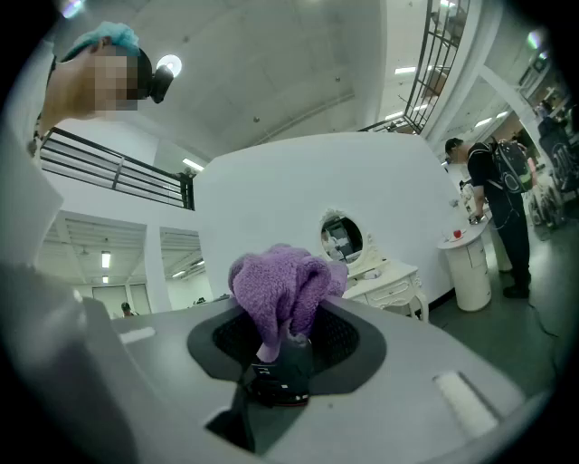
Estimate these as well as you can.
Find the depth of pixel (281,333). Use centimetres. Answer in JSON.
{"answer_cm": 8.3}

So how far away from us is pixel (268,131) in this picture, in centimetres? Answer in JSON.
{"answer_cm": 434.2}

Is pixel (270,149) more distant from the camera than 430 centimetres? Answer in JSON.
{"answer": false}

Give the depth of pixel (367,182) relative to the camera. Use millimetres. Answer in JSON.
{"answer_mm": 1482}

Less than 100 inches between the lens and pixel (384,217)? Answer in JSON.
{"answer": true}

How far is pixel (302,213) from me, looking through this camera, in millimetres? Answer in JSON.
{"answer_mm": 1712}

